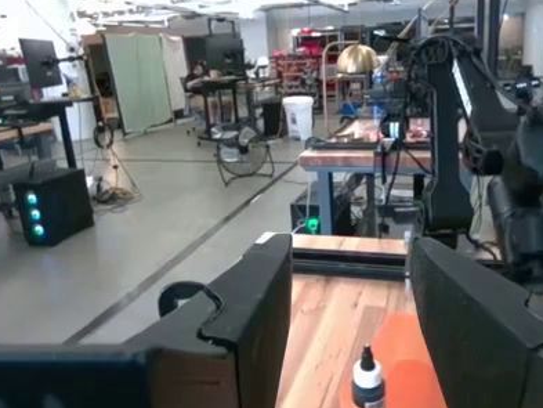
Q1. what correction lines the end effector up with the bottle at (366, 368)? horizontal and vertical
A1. 35 mm right, 265 mm down

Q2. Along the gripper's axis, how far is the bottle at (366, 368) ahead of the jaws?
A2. 250 mm

